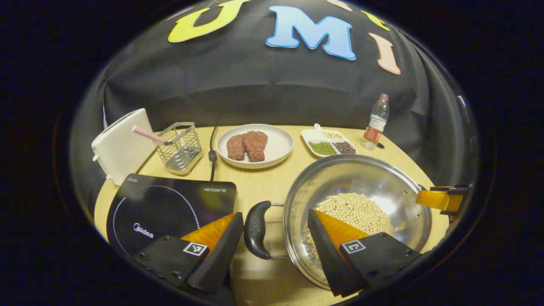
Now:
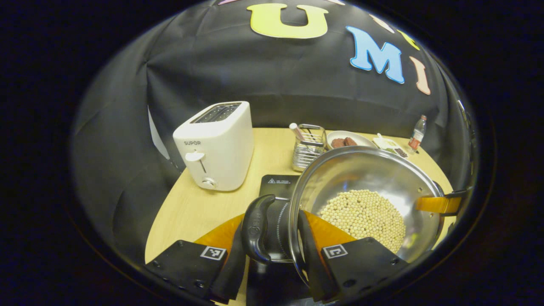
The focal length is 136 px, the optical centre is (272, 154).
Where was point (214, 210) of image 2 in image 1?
hidden
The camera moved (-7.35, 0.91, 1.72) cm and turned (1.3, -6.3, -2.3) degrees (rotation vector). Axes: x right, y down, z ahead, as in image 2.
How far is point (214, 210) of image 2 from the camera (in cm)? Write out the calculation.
Same point in image 1: hidden, so can't triangulate
Depth ≈ 24.5 cm
